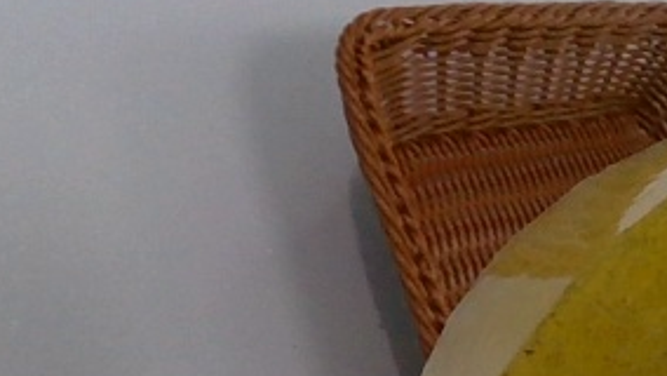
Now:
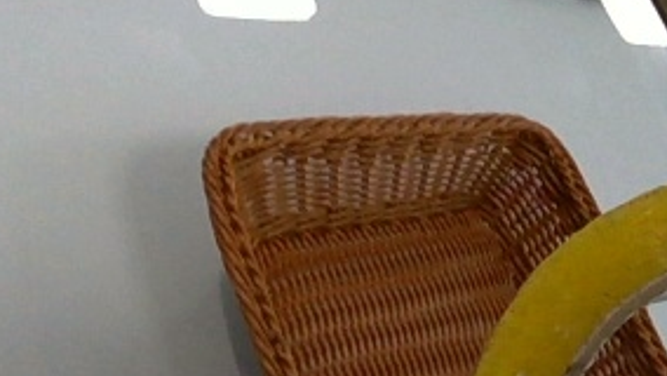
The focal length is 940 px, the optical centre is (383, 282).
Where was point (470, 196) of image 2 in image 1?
[627, 99]
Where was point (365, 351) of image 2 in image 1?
hidden
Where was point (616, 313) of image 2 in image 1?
moved
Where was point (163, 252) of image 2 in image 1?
[288, 155]
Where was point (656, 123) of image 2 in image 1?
out of view
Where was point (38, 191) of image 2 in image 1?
[153, 85]
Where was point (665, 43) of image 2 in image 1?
out of view
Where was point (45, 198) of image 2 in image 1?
[161, 93]
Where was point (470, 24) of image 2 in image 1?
out of view
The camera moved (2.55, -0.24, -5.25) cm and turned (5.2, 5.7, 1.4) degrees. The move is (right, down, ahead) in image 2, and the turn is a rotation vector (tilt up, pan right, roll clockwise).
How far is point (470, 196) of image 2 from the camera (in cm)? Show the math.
Same point in image 1: (627, 99)
Lens distortion: small
Without the rotation = (627, 99) rotated by (-5.2, -5.7, -1.4) degrees = (523, 184)
Parallax in x = 523 − 470 = 53 px
Pixels from centre = 523 − 383 = 140 px
Depth = (focal length × move right − pixels from centre × move ahead) / parallax = (940 × 2.55 − 140 × (-5.25)) / 53 = (2397 − (-735)) / 53 = 3132 / 53 = 59.1 cm
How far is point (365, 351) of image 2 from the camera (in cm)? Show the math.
Same point in image 1: hidden, so can't triangulate
Estimated depth ≈ 49.9 cm
